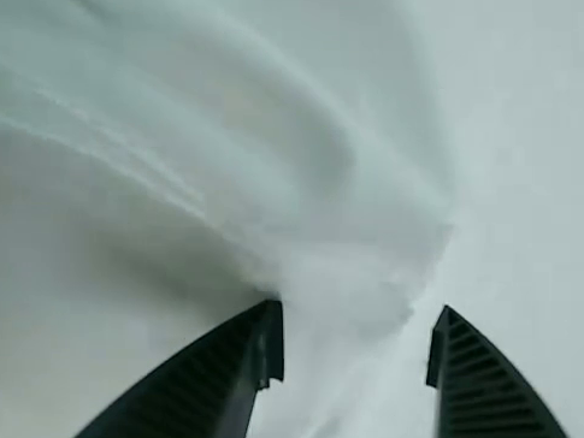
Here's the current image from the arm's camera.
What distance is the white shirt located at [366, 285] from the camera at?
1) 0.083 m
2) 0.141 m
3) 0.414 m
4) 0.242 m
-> 2) 0.141 m
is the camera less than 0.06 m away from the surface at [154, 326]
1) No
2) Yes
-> 1) No
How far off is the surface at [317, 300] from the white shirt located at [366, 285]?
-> 0.014 m
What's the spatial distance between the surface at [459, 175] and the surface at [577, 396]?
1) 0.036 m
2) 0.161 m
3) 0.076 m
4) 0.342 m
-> 3) 0.076 m
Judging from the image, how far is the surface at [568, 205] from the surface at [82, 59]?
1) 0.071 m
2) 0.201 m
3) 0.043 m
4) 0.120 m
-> 4) 0.120 m
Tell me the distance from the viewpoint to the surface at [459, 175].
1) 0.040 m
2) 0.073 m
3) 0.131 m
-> 3) 0.131 m
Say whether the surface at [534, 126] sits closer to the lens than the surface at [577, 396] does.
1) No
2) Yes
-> 2) Yes
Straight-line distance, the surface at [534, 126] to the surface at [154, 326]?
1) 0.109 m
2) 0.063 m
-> 1) 0.109 m
